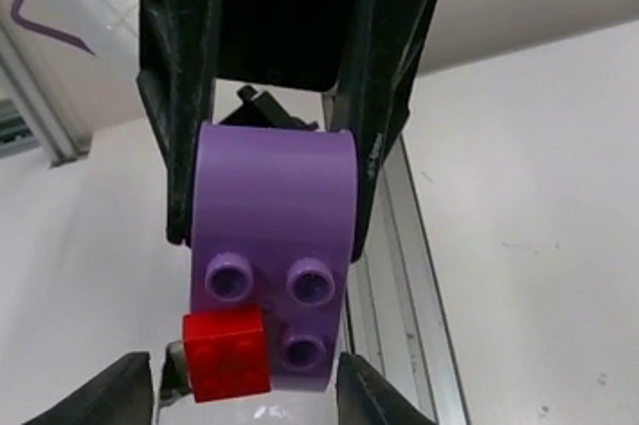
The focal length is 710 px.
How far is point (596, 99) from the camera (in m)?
0.612
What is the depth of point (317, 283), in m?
0.143
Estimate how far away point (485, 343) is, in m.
0.476
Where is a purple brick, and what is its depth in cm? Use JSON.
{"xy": [274, 258], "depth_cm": 14.1}
